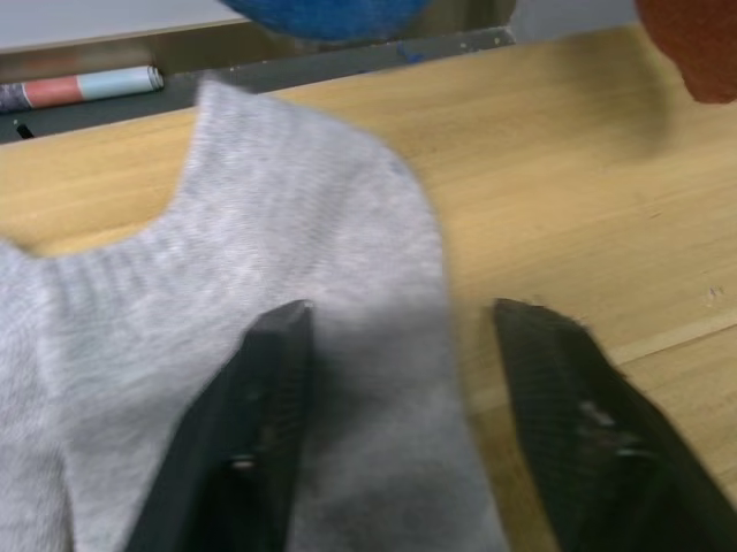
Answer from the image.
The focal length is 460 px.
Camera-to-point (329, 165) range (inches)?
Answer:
4.3 inches
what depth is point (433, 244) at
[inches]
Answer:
4.3 inches
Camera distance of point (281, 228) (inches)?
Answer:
4.1 inches
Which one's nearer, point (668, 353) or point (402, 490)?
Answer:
Point (402, 490)
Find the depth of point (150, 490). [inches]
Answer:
2.4 inches
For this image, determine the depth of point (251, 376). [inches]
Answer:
2.8 inches
